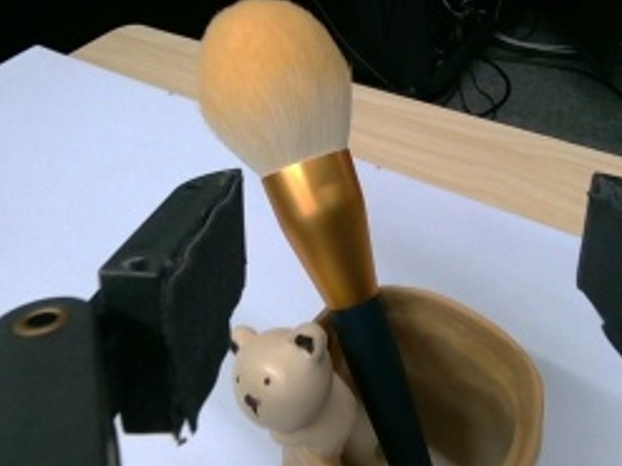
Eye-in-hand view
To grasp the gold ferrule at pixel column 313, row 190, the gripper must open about 2.2 centimetres.
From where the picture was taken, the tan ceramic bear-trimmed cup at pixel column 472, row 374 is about 18.3 centimetres away.
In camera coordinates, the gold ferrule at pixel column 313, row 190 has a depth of 15.7 centimetres.
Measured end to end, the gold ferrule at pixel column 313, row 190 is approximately 4.2 centimetres.
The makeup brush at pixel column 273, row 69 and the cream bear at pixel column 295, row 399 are 8.6 centimetres apart.
